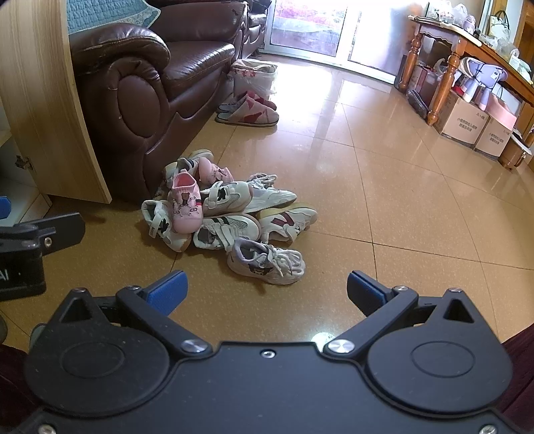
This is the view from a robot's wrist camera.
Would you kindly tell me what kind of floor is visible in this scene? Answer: The floor is made of glossy beige tiles.
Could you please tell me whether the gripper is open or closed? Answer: The gripper is open.
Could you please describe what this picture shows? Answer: A robot's two-jawed gripper reaches over a shiny tiled floor where a pile of shoes lies beside a dark brown leather sofa, with a wooden table and cardboard boxes in the background.
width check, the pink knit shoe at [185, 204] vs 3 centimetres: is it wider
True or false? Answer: true
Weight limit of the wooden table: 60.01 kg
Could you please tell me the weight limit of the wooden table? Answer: The weight limit of the wooden table is 60.01 kg.
